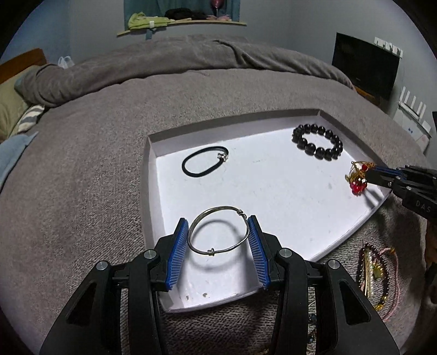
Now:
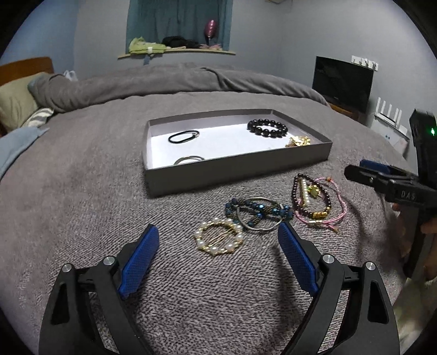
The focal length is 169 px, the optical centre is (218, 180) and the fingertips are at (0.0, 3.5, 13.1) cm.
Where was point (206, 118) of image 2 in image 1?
[234, 125]
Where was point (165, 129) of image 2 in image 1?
[175, 144]
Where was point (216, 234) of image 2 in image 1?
out of view
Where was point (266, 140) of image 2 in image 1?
[320, 166]
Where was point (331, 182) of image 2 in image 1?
[394, 255]
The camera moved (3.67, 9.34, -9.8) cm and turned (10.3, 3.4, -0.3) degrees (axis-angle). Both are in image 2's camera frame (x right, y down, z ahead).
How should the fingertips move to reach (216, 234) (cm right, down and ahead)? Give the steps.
In image 1: out of view, so can't triangulate
Estimated depth ≈ 13.6 cm
Right of the camera ≈ -0.2 cm
Down from the camera ≈ 4.5 cm
From the fingertips = (right, down, depth) - fingertips = (-0.2, 4.5, 13.6) - (0.0, 3.5, 13.1) = (-0.2, 1.0, 0.5) cm
Between the fingers? maybe
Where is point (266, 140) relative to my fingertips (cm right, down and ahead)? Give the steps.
In image 1: (320, 166)
Lens distortion: large, but it has little effect on this depth
Corrected for the turn = (320, 166) rotated by (-10.3, -3.4, 0.3) degrees = (307, 197)
Disparity in y = 197 - 140 = 57 px
Pixels from centre = 197 - 180 = 17 px
Depth = (focal length * move down - pixels from centre * move ahead) / disparity = (169 * 9.34 - 17 * (-9.8)) / 57 = (1578.46 - (-166.6)) / 57 = 1745.06 / 57 = 30.6 cm
Right of the camera ≈ 9.1 cm
Down from the camera ≈ -7.6 cm
From the fingertips = (right, down, depth) - fingertips = (9.1, -7.6, 30.6) - (0.0, 3.5, 13.1) = (9.1, -11.1, 17.5) cm
Between the fingers? no
